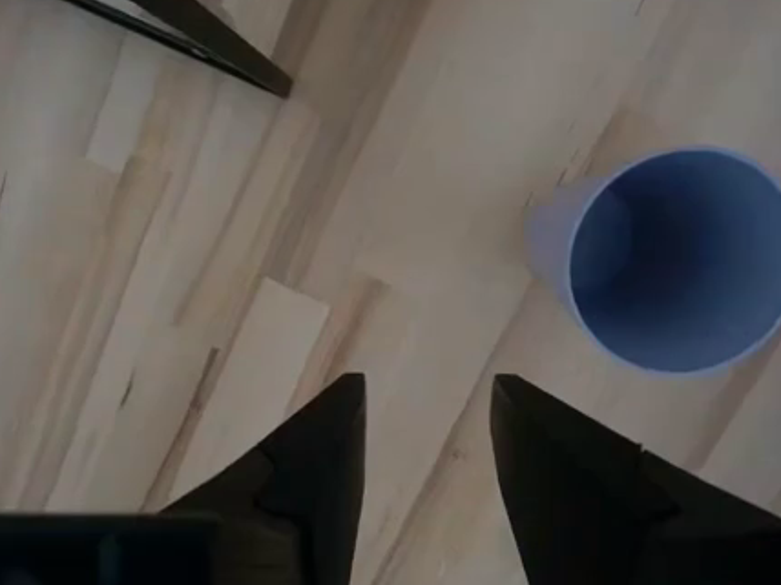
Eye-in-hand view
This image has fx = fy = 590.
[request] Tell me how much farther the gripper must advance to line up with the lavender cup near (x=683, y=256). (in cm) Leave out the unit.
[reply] 15.7
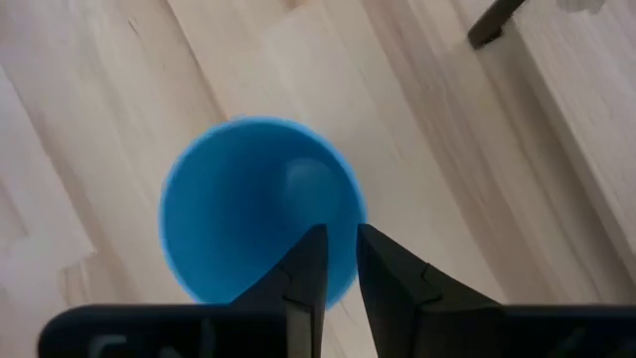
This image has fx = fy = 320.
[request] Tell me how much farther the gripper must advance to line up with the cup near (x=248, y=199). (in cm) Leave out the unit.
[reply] 7.7
